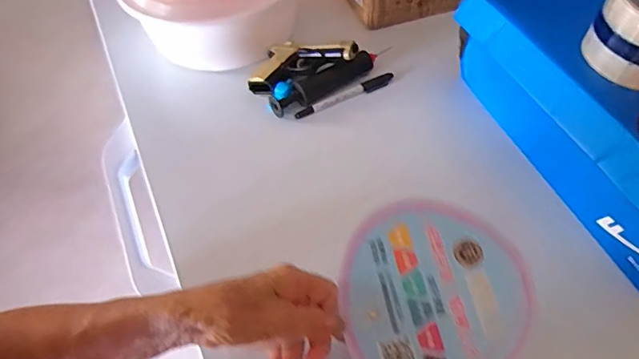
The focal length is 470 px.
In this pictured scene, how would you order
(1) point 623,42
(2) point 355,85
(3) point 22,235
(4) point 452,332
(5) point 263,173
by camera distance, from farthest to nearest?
1. (3) point 22,235
2. (2) point 355,85
3. (5) point 263,173
4. (1) point 623,42
5. (4) point 452,332

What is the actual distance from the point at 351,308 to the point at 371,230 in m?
0.07

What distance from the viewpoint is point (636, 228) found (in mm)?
417

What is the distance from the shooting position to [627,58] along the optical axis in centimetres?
40.3

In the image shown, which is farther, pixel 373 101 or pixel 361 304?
pixel 373 101

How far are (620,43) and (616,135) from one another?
0.08m

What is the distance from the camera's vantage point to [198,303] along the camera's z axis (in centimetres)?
33.1

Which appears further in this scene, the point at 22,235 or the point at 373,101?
the point at 22,235

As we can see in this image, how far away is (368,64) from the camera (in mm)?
595

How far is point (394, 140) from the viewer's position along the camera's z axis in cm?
56.1

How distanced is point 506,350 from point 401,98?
0.33 metres

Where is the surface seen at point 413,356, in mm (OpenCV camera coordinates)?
(71, 133, 358)

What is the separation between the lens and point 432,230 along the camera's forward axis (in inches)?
15.63

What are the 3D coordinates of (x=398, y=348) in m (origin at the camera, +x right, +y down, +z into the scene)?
(0.060, 0.129, 0.361)

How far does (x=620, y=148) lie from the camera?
1.267ft

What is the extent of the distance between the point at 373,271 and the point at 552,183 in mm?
226

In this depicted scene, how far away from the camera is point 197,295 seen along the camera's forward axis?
338 mm

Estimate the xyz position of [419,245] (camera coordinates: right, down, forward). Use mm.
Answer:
(83, 55, 391)

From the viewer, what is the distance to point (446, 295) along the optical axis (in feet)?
1.23

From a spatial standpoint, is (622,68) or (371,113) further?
(371,113)

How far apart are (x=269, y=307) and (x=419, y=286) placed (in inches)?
4.82

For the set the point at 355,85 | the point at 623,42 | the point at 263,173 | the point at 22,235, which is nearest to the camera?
the point at 623,42

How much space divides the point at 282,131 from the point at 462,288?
0.28 m
